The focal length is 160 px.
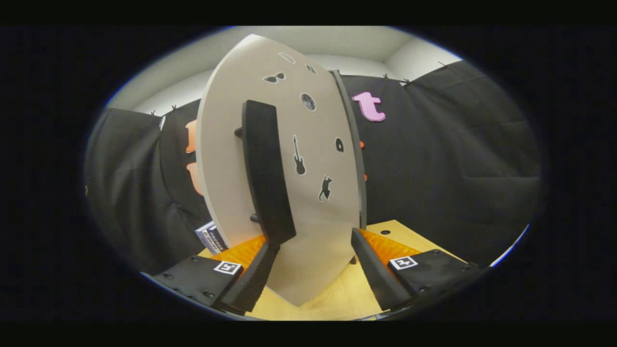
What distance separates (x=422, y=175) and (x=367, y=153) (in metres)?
0.466

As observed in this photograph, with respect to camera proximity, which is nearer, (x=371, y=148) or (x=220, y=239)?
(x=220, y=239)

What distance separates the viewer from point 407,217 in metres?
0.968

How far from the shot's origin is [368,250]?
0.352 feet

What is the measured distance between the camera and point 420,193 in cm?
94.1

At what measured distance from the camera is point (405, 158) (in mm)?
920

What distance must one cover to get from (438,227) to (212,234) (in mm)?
1428

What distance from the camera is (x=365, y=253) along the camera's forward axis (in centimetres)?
10.8

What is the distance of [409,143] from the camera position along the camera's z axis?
0.910 meters

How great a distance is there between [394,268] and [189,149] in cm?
117.4

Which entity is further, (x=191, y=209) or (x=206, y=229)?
(x=191, y=209)

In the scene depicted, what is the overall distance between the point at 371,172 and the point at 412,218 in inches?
20.97

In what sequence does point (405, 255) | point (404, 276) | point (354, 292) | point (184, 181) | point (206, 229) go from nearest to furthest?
1. point (404, 276)
2. point (405, 255)
3. point (354, 292)
4. point (206, 229)
5. point (184, 181)

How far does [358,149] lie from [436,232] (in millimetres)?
1093

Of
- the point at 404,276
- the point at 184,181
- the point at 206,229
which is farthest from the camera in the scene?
the point at 184,181

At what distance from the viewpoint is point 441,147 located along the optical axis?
2.652 ft

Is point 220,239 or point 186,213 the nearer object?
point 220,239

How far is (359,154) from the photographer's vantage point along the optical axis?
1.454 feet

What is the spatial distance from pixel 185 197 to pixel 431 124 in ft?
6.132

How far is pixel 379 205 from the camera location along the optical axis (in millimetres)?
962

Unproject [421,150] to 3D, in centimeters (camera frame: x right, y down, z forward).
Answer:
(77.0, -23.7, 91.0)

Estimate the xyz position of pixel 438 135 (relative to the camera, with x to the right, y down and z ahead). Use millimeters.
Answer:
(895, -363, 812)

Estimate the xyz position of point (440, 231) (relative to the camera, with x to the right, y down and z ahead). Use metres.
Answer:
(0.975, 0.448, 0.844)
